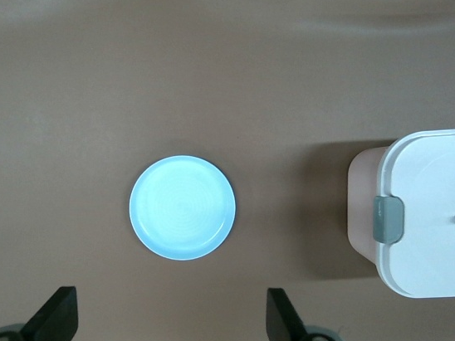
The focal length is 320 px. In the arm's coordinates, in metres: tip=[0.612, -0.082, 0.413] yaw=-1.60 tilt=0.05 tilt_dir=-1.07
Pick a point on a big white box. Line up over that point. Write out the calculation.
Big white box: at (422, 214)
Where the gripper would land: (176, 205)
Error right in the image ≈ 0.339 m
Error up in the image ≈ -0.002 m
Image right, in the arm's axes = (cos(yaw), sin(yaw)) = (cos(-1.60), sin(-1.60)) = (-0.029, -1.000)
Image up, in the arm's axes = (-sin(yaw), cos(yaw)) = (1.000, -0.029)
Move = error right × image right + error up × image up = 0.339 × (-0.029, -1.000) + (-0.002) × (1.000, -0.029) = (-0.012, -0.339) m
Target = tip + move = (0.612, -0.082) + (-0.012, -0.339) = (0.600, -0.421) m
Length of the move = √((-0.012)² + (-0.339)²) = 0.339 m
Already lined up (within 0.02 m)? 0.339 ≥ 0.02, so no
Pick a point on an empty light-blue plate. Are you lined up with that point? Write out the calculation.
Empty light-blue plate: at (182, 207)
Where the gripper would land: (176, 205)
Error right in the image ≈ 0.010 m
Error up in the image ≈ -0.004 m
Image right, in the arm's axes = (cos(yaw), sin(yaw)) = (cos(-1.60), sin(-1.60)) = (-0.029, -1.000)
Image up, in the arm's axes = (-sin(yaw), cos(yaw)) = (1.000, -0.029)
Move = error right × image right + error up × image up = 0.010 × (-0.029, -1.000) + (-0.004) × (1.000, -0.029) = (-0.004, -0.010) m
Target = tip + move = (0.612, -0.082) + (-0.004, -0.010) = (0.608, -0.092) m
Length of the move = √((-0.004)² + (-0.010)²) = 0.011 m
Lined up (within 0.02 m)? 0.011 < 0.02, so yes
